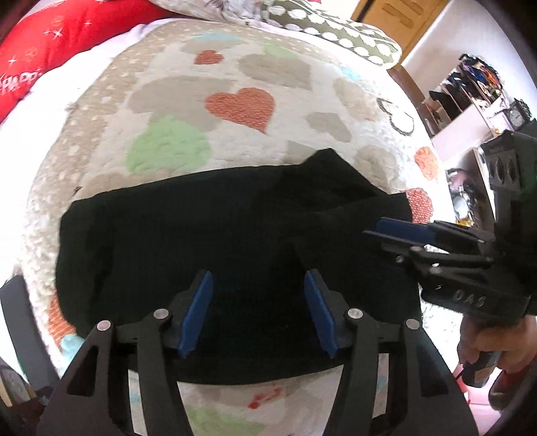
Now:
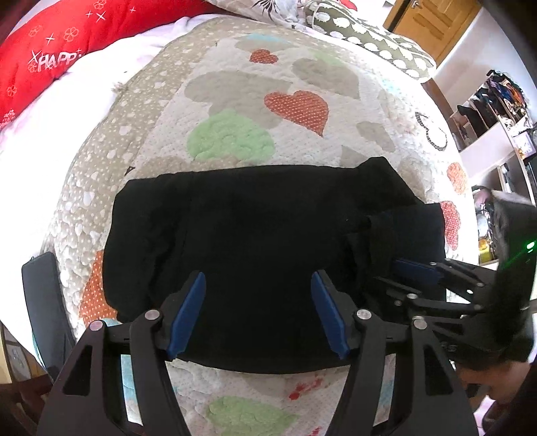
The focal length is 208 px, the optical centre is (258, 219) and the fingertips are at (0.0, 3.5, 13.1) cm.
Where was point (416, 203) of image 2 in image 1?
[377, 194]
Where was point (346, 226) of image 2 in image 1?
[289, 228]
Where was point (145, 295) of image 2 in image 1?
[89, 313]
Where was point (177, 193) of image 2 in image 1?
[106, 211]
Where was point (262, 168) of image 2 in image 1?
[194, 176]
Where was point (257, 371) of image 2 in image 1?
[211, 382]
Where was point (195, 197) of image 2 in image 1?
[125, 214]
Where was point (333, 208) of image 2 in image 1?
[272, 210]
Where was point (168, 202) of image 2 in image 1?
[98, 222]
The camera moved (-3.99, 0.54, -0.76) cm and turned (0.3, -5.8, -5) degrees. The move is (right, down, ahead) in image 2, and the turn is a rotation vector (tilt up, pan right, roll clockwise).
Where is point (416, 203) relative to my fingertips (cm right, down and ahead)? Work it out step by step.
In image 1: (377, 194)
Lens distortion: too large to triangulate
Depth by eye ≈ 20.4 cm
Right of the camera ≈ 19.8 cm
Down from the camera ≈ -2.1 cm
Offset = (right, down, depth) - fingertips = (19.8, -2.1, 20.4) - (0.0, 3.5, 13.1) = (19.8, -5.6, 7.3) cm
If I closed now, would that point be between the fingertips? no
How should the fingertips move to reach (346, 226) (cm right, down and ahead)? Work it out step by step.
In image 1: (289, 228)
Lens distortion: too large to triangulate
Depth by eye ≈ 18.0 cm
Right of the camera ≈ 8.2 cm
Down from the camera ≈ 0.7 cm
Offset = (right, down, depth) - fingertips = (8.2, 0.7, 18.0) - (0.0, 3.5, 13.1) = (8.2, -2.8, 4.9) cm
If I closed now, would that point be between the fingertips? no
